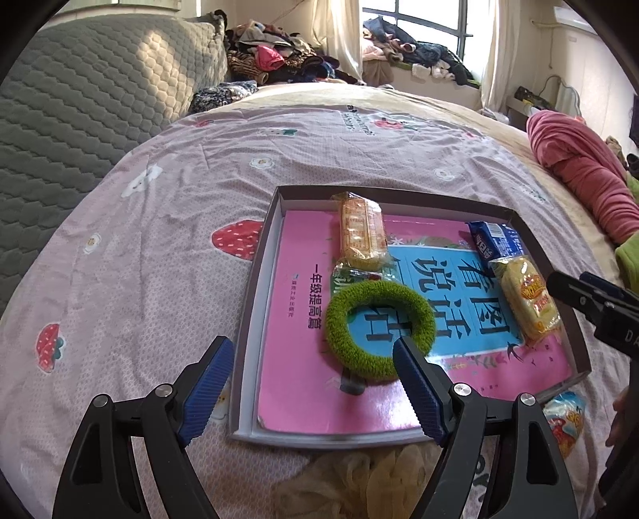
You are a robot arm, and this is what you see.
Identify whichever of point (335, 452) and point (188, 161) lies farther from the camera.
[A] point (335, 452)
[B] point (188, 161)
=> [B] point (188, 161)
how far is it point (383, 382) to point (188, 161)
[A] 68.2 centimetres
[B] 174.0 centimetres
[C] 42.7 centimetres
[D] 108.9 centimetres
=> [C] 42.7 centimetres
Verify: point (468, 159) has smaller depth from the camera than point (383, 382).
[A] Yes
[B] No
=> [B] No
